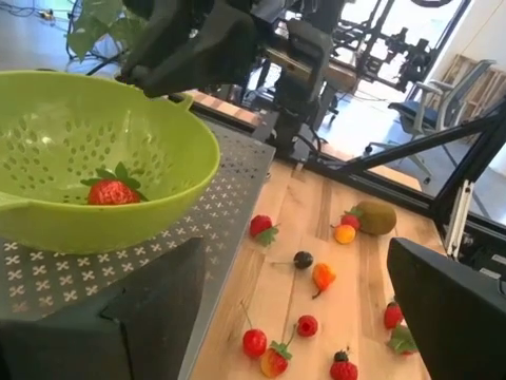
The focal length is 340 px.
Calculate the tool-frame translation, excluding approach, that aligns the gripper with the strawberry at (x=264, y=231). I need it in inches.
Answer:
In the gripper's frame, pointing the fingers straight at the strawberry at (x=264, y=231) calls for a shift of 0.9 in left and 6.3 in down.
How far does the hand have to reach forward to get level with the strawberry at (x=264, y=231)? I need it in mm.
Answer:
341 mm in the pointing direction.
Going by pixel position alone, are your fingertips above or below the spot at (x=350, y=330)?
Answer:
The fingertips appear above the spot at (x=350, y=330) in the image.
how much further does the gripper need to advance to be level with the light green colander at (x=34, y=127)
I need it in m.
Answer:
Around 0.132 m to go.
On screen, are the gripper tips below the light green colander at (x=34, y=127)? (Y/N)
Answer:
Y.
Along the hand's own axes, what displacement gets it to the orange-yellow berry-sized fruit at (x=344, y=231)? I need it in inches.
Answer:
It's 4.0 in right, 7.2 in down and 15.1 in forward.
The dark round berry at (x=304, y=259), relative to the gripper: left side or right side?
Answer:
I'd say right.
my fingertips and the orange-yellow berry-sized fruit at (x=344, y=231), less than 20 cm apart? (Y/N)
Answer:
N
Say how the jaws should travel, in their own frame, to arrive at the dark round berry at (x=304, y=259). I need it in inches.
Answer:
The hand-frame displacement from the fingertips to the dark round berry at (x=304, y=259) is 1.2 in right, 7.2 in down and 12.0 in forward.
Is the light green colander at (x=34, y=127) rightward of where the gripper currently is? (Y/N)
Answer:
N
